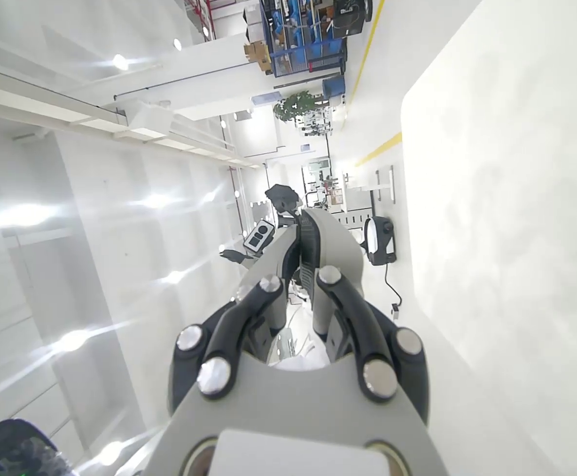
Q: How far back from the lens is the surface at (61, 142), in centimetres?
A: 356.4 centimetres.
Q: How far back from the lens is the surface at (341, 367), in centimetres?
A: 6.4 centimetres.
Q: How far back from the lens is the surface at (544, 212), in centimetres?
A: 22.1 centimetres.
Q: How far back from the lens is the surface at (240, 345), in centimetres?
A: 7.1 centimetres.
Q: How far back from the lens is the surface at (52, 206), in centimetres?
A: 350.8 centimetres.
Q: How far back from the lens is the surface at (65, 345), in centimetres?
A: 358.7 centimetres.
